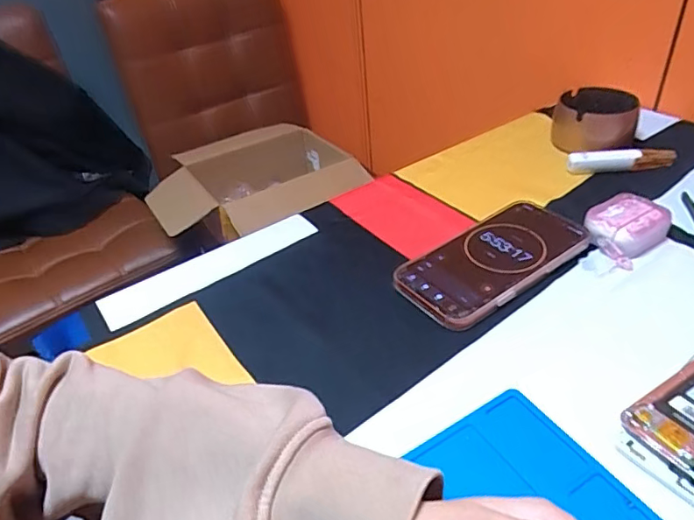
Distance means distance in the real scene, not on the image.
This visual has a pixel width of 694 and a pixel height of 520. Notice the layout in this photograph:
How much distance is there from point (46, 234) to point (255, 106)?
22.09 inches

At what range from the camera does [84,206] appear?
3.764 feet

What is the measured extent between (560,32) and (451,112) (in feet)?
1.16

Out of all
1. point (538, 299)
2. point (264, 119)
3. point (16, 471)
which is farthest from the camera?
point (264, 119)

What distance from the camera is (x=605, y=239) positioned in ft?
1.43

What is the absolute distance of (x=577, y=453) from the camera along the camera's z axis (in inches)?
11.82

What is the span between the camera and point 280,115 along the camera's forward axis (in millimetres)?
1354

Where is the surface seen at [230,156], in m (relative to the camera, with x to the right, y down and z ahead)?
(-0.253, -0.225, 1.122)

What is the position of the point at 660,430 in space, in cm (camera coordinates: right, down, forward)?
(17.9, 9.7, 29.5)

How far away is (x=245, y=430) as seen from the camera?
27.1cm

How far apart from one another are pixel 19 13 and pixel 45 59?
4.15 inches

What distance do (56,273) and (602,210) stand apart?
1.05 meters

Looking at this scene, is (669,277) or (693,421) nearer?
(693,421)

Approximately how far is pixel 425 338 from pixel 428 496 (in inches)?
6.25

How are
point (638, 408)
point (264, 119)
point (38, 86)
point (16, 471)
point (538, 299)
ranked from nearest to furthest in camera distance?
point (16, 471) < point (638, 408) < point (538, 299) < point (38, 86) < point (264, 119)

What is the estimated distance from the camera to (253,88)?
4.143 ft

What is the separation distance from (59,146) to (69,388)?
1.03 meters

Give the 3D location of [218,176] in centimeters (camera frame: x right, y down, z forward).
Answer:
(-28.4, -18.5, 114.5)

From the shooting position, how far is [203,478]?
0.856 feet

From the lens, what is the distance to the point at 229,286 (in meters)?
0.46

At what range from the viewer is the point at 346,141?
1489mm

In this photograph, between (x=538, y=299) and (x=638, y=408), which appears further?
(x=538, y=299)

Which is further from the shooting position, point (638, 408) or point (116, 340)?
point (116, 340)
